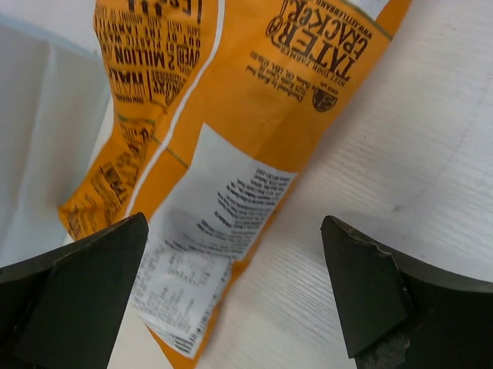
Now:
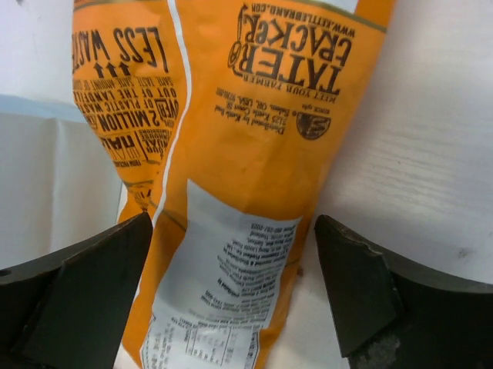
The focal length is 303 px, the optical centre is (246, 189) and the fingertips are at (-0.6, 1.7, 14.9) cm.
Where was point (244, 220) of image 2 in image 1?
[252, 165]
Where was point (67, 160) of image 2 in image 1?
[53, 86]
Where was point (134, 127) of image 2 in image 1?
[148, 65]
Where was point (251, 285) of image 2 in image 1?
[243, 219]
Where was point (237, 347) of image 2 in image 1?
[214, 273]
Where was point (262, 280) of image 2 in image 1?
[252, 218]
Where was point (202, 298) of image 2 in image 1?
[198, 225]
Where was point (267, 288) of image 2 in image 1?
[253, 226]
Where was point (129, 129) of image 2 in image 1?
[142, 66]
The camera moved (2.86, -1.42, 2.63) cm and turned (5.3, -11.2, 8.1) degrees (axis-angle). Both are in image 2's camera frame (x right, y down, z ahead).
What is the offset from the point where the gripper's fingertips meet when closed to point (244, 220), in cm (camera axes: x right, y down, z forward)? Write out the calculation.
Match in image 1: (252, 165)
Lens distortion: small
Corrected for the turn = (252, 165) rotated by (-5.3, 11.2, -8.1) degrees = (310, 188)
Shift in x = 310 - 244 = 66 px
Pixels from centre = 310 - 246 = 64 px
Depth = (focal length * move right - pixels from centre * move ahead) / shift = (303 * 2.86 - 64 * 2.63) / 66 = (866.58 - 168.32) / 66 = 698.26 / 66 = 10.6 cm
Right of the camera = (x - centre x) * depth / focal length = (244 - 246) * 10.6 / 303 = -0.1 cm
Down from the camera = (y - centre y) * depth / focal length = (220 - 189) * 10.6 / 303 = 1.1 cm
From the fingertips = (right, down, depth) - fingertips = (-0.1, 1.1, 10.6) - (-0.6, 1.7, 14.9) = (0.5, -0.6, -4.3) cm
Between the fingers? no
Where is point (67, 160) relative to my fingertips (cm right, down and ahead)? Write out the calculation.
Match in image 1: (53, 86)
Lens distortion: small
Corrected for the turn = (53, 86) rotated by (-5.3, 11.2, -8.1) degrees = (122, 145)
Shift in x = 122 - 67 = 55 px
Pixels from centre = 122 - 246 = -124 px
Depth = (focal length * move right - pixels from centre * move ahead) / shift = (303 * 2.86 - (-124) * 2.63) / 55 = (866.58 - (-326.12)) / 55 = 1192.7 / 55 = 21.7 cm
Right of the camera ≈ -13.1 cm
Down from the camera ≈ -2.1 cm
From the fingertips = (right, down, depth) - fingertips = (-13.1, -2.1, 21.7) - (-0.6, 1.7, 14.9) = (-12.5, -3.8, 6.8) cm
Between the fingers? no
